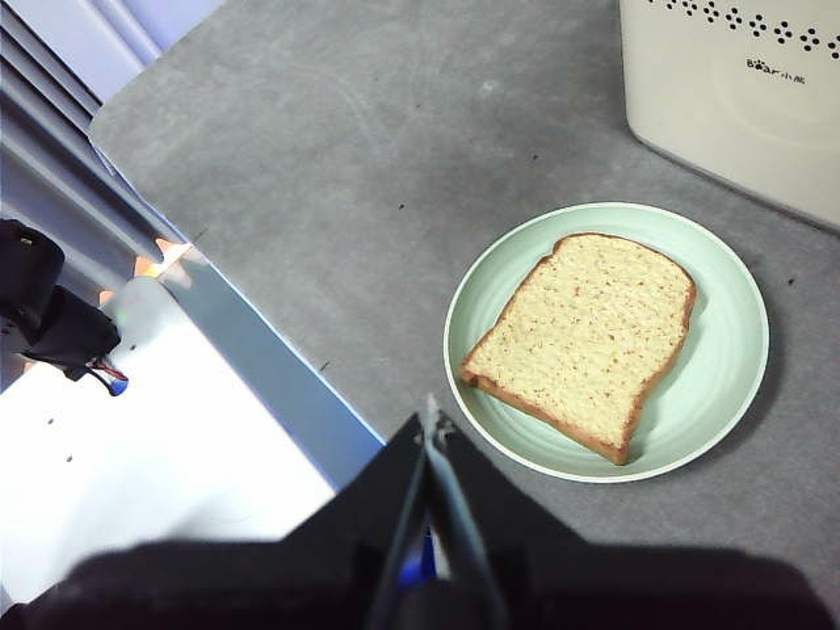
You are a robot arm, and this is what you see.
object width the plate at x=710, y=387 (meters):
0.196
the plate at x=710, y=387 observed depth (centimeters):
36.0
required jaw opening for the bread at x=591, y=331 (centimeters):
11.0
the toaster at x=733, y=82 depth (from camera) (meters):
0.339
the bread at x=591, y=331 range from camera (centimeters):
38.0
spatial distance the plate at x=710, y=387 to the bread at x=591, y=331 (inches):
3.0
